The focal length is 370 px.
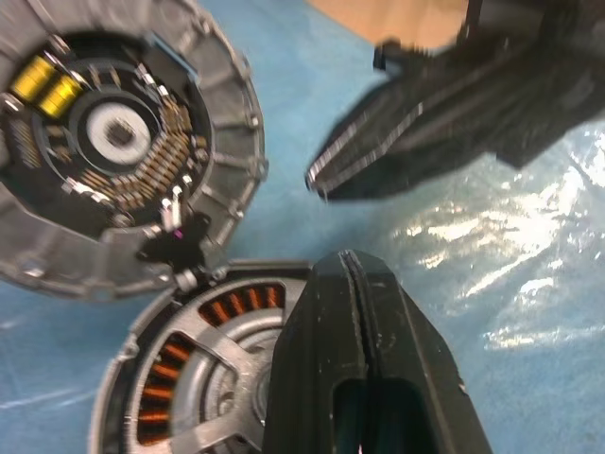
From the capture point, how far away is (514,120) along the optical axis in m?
0.103

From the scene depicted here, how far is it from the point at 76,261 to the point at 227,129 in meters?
0.057

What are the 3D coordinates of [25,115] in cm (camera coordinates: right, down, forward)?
(-6.7, -2.7, 8.7)

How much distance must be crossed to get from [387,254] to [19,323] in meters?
0.163

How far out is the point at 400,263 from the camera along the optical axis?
0.647 ft

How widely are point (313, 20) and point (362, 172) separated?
0.380 m

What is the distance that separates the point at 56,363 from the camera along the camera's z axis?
0.125 meters

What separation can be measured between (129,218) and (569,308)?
22.1cm

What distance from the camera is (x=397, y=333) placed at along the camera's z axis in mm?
65

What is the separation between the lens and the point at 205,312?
11.6 centimetres

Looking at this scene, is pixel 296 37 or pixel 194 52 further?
pixel 296 37

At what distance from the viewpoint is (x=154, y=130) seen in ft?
0.352

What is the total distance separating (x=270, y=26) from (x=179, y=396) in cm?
36.5

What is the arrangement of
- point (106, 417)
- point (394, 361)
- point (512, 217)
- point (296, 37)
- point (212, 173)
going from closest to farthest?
point (394, 361), point (106, 417), point (212, 173), point (512, 217), point (296, 37)

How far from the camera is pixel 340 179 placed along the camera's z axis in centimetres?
9.1

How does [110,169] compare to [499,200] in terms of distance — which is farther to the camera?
[499,200]

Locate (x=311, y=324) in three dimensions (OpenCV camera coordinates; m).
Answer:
(0.001, 0.017, 0.067)

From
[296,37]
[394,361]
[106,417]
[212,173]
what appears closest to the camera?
[394,361]

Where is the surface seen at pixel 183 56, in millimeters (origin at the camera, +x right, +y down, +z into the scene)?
(-35, -50, 106)

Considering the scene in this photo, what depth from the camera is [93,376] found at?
126 mm

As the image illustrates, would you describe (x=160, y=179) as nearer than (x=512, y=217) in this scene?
Yes

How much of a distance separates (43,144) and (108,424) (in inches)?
2.84

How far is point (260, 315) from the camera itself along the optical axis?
12.0 cm
